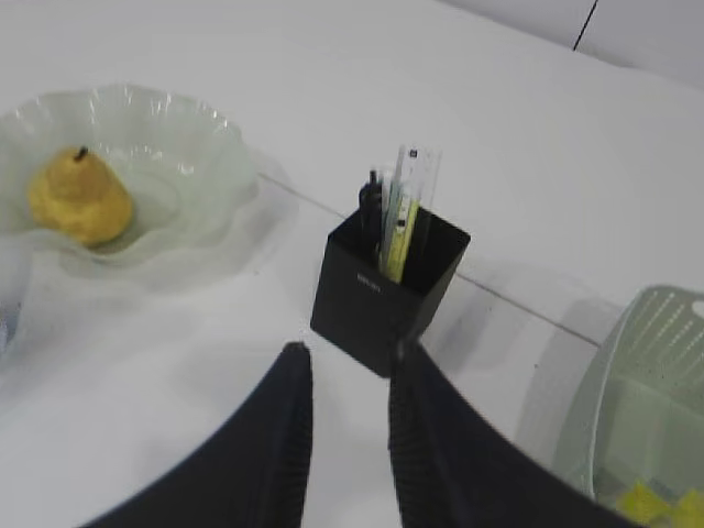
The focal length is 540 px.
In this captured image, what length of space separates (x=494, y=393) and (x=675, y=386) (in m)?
0.147

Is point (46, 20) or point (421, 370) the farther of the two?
point (46, 20)

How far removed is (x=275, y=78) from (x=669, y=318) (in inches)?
19.75

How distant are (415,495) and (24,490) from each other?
31.1 cm

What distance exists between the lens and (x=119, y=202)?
42.3 centimetres

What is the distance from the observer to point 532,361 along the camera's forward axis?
0.431 meters

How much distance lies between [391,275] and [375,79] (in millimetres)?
399

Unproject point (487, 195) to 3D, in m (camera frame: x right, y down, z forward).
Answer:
(0.142, -0.050, 0.575)

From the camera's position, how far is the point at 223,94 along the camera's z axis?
631 mm

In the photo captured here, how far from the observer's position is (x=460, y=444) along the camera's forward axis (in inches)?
3.06

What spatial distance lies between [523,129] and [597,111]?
140mm

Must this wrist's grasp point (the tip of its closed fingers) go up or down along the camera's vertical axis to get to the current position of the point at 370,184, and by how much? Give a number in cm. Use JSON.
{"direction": "up", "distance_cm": 6.5}

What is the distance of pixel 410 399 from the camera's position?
0.092 meters

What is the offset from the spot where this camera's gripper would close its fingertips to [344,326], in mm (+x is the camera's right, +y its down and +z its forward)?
(-5, 35, 267)

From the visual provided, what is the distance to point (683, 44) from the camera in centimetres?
81.7

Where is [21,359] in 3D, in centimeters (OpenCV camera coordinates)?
(-22.3, 7.8, 36.5)

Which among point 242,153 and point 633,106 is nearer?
point 242,153

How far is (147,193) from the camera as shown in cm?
49.2

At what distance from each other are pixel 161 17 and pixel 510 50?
51.4 cm

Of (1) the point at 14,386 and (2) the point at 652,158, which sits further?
(2) the point at 652,158

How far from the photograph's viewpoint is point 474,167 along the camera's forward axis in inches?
23.89

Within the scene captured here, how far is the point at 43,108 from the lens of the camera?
474 mm

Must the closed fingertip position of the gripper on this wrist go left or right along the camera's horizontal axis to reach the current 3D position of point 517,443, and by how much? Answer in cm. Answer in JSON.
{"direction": "right", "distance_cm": 11.5}

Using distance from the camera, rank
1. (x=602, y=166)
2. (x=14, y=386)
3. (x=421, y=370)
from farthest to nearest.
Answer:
(x=602, y=166)
(x=14, y=386)
(x=421, y=370)

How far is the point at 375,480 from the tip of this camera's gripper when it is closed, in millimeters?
258

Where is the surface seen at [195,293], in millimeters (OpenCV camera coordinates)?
(-124, 40, 424)

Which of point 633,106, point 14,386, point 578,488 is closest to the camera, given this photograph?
point 578,488
